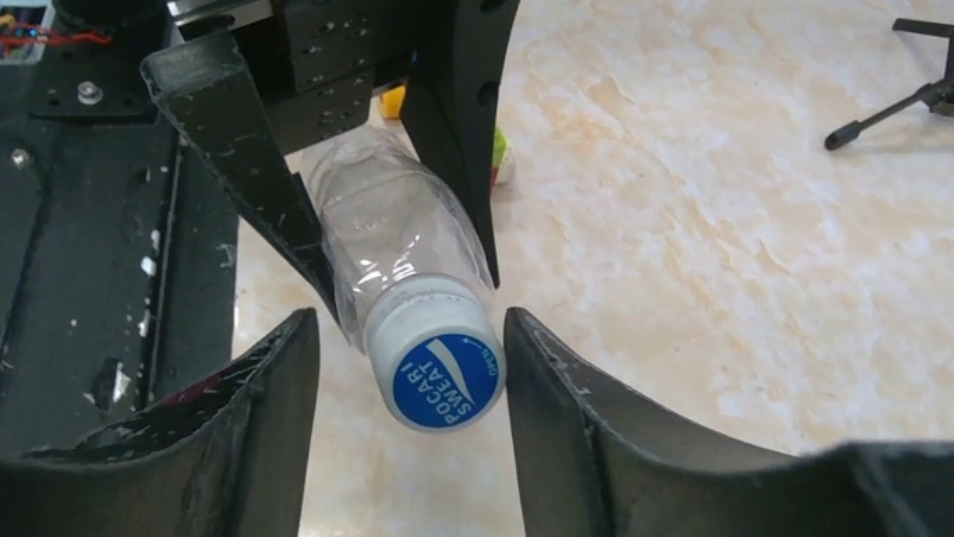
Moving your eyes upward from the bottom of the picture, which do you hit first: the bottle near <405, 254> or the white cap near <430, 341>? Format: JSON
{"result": "the white cap"}

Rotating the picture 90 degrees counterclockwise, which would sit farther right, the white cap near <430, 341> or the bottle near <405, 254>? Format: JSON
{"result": "the white cap"}

